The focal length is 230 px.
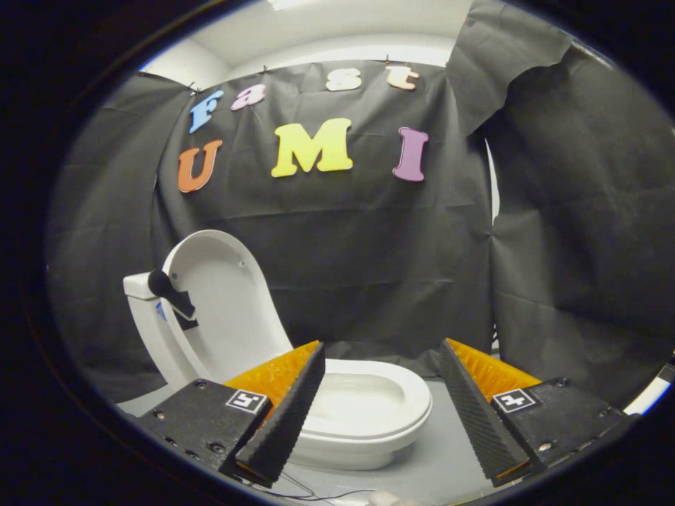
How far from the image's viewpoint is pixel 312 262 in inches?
42.09

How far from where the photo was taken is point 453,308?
3.191 ft

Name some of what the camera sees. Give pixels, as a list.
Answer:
- white toilet bowl (379, 414)
- small white tank (140, 287)
- white oval plastic toilet lid (228, 302)

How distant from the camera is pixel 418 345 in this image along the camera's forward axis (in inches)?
40.89

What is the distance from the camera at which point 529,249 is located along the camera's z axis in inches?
22.31

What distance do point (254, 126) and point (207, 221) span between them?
2.049 ft

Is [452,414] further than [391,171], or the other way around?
[391,171]

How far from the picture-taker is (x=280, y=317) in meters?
1.14

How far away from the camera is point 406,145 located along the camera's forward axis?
0.92m

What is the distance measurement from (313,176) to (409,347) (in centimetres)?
109.1

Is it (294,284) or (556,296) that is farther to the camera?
(294,284)

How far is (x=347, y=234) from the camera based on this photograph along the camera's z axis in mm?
1030

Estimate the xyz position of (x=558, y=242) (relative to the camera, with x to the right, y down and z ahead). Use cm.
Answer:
(63.0, -3.9, 41.8)

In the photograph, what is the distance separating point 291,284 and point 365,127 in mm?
945

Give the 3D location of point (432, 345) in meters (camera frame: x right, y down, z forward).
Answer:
(0.473, 0.564, 1.020)

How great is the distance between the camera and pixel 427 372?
3.235 ft

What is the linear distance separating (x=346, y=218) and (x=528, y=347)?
3.194 feet
